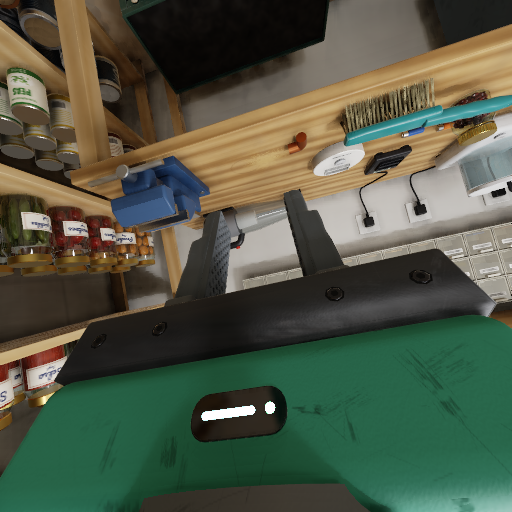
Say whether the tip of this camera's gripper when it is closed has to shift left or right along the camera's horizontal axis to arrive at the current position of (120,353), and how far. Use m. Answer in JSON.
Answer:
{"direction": "left", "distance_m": 0.038}

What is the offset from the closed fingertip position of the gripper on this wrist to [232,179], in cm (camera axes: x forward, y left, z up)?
(46.7, 6.3, 17.9)

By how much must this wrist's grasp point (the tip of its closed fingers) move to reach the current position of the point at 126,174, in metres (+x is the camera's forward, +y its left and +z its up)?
(0.226, 0.213, 0.107)

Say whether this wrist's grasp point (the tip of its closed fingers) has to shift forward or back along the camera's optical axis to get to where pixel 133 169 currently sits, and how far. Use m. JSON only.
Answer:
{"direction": "forward", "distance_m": 0.229}

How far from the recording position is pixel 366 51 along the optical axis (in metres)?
1.009

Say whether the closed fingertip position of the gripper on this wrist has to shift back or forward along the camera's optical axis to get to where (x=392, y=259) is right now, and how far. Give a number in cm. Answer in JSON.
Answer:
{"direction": "back", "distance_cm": 8.8}

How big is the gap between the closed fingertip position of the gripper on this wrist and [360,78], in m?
0.401

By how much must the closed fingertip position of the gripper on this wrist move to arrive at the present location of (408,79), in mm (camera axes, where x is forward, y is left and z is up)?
(232, -255, 268)

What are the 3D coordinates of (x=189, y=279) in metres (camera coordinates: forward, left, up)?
(0.101, 0.029, -0.010)

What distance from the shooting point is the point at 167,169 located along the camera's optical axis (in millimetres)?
460

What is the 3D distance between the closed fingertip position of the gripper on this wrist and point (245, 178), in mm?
514

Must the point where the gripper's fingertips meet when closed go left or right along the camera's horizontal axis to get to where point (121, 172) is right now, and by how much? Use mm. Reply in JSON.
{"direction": "left", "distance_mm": 222}

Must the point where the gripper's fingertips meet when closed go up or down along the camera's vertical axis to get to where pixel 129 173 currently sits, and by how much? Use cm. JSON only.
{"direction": "up", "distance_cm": 11.0}

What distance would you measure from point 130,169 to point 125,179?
19 millimetres

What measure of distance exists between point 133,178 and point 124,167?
2.1 cm

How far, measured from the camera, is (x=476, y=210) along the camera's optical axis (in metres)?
0.911

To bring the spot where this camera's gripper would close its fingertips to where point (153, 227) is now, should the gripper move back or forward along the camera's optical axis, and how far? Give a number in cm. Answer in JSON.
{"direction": "forward", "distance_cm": 32.1}

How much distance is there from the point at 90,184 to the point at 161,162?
5.33 inches

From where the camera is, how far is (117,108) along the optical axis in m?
1.213

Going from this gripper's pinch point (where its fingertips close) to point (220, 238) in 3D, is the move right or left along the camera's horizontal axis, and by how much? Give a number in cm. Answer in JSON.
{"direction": "left", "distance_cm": 2.0}
